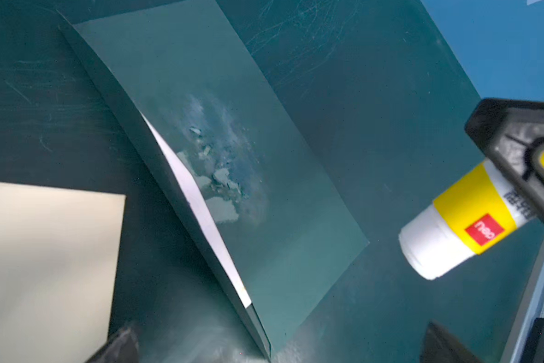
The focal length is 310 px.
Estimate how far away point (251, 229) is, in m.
0.196
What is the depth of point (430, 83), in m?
0.357
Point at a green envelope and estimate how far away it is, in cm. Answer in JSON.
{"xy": [174, 71], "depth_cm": 20.4}
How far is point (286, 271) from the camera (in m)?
0.200
